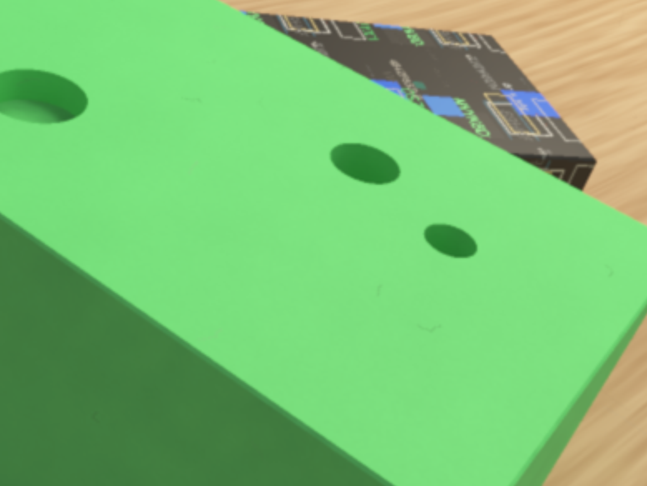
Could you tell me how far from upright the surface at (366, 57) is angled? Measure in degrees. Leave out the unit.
90

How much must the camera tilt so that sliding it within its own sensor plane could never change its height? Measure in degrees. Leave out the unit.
55

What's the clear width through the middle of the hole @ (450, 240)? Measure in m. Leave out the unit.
0.009

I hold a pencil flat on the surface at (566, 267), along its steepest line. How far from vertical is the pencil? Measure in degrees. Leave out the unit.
90

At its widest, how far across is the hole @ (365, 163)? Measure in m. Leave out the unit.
0.013

